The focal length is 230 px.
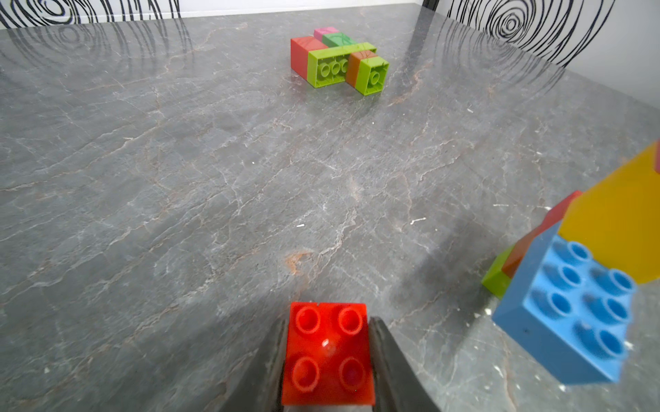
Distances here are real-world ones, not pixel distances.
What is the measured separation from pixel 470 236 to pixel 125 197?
25.4cm

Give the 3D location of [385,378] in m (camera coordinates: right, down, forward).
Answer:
(0.017, 0.047, 0.067)

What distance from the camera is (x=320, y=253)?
0.508 ft

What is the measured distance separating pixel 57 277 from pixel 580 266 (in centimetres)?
26.2

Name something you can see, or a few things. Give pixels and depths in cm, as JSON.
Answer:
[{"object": "red brick", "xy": [327, 356], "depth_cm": 8.4}, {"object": "table", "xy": [179, 160], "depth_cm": 18.8}]

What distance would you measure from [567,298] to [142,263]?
0.680ft

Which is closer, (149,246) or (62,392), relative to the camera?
(62,392)

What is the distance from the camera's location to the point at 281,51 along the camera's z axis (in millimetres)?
334

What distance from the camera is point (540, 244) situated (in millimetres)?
118

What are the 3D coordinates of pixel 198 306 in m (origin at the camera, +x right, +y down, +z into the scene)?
(-0.071, 0.051, 0.127)

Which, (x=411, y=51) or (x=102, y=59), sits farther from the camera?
(x=411, y=51)

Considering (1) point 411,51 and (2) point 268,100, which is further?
(1) point 411,51

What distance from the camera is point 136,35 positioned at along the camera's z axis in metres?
0.31

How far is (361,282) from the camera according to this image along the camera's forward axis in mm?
146

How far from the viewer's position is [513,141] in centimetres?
26.8

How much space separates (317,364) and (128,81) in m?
0.32

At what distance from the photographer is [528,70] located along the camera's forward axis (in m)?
0.41

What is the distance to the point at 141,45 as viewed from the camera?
0.970 feet
